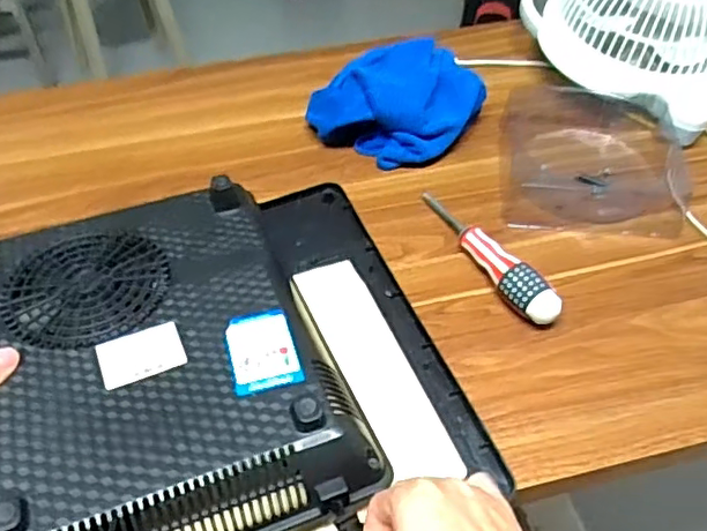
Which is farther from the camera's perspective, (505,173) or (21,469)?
(505,173)

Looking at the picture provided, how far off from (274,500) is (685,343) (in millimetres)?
369

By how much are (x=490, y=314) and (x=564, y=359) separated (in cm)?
7.2

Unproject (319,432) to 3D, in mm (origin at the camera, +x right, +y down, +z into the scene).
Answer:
(-22, 105, 425)

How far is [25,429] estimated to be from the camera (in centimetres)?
42.1

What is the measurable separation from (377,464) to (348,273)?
202mm

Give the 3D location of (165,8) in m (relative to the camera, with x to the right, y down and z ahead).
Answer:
(-0.554, -0.759, 1.987)

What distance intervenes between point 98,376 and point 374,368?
205 millimetres

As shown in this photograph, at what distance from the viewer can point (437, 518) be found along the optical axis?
1.151ft

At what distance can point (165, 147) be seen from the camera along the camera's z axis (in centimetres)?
72.7

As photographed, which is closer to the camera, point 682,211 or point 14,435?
point 14,435

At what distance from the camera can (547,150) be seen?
0.721 m

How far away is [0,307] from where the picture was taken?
0.508 meters

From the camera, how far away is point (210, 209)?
606 millimetres

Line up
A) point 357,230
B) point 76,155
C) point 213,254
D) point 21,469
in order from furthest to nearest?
1. point 76,155
2. point 357,230
3. point 213,254
4. point 21,469

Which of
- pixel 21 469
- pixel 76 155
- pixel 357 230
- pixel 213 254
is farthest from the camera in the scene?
pixel 76 155

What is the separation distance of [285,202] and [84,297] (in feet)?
0.732

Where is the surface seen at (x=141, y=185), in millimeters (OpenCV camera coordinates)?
(-220, -83, 699)

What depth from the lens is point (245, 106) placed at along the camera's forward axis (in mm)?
771

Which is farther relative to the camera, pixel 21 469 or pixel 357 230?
pixel 357 230

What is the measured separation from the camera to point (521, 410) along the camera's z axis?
52.0 cm

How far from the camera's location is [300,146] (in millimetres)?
728

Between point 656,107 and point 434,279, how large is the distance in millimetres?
339
